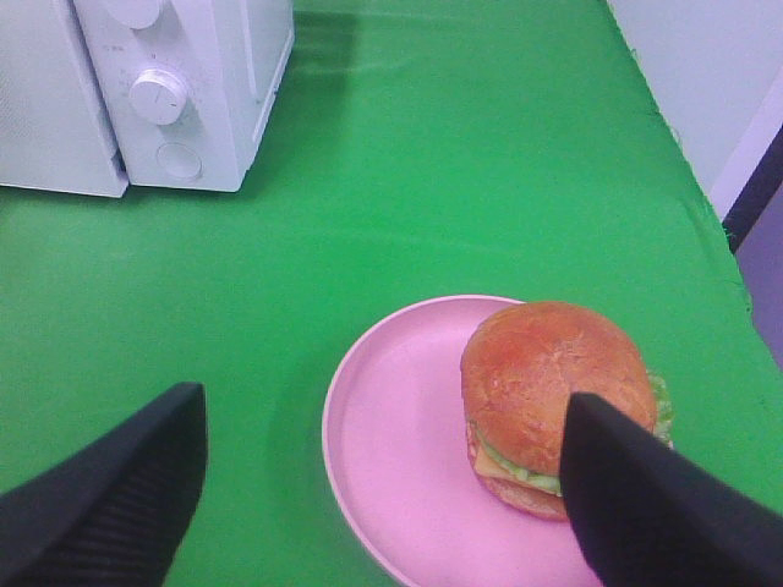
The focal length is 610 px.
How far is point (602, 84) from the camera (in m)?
0.73
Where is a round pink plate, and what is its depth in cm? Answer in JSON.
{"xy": [392, 465], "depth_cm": 36.8}
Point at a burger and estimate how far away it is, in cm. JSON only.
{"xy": [551, 391], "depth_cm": 30.8}
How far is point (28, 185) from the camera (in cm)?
53.2
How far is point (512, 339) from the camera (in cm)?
33.2
